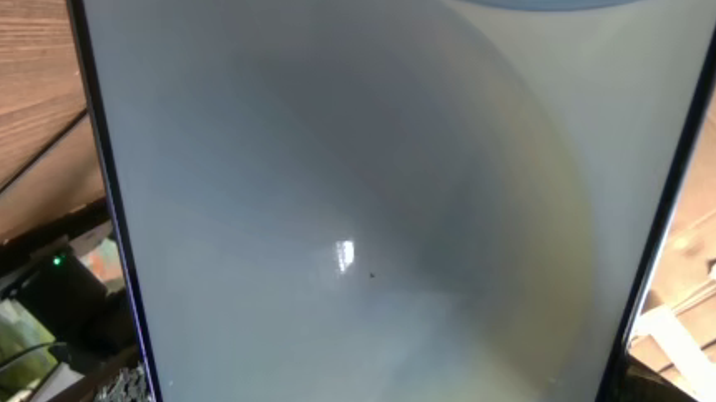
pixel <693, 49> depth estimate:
2.3 inches
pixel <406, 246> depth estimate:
2.9 inches
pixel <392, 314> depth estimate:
3.1 inches
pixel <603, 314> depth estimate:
3.0 inches
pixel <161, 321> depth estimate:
3.2 inches
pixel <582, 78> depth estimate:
2.4 inches
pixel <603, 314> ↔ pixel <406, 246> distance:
1.2 inches
